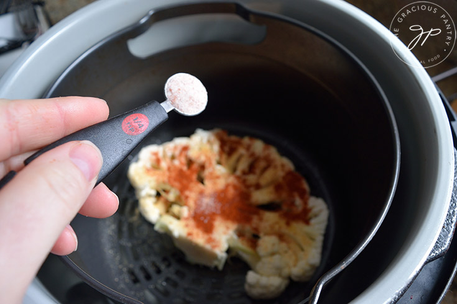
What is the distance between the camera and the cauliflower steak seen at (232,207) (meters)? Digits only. 0.370
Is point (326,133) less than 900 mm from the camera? yes
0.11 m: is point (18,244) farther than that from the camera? yes
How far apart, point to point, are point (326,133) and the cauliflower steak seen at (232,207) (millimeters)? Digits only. 90
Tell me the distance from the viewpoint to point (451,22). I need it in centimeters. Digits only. 32.3
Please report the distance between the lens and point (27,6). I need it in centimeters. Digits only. 45.2
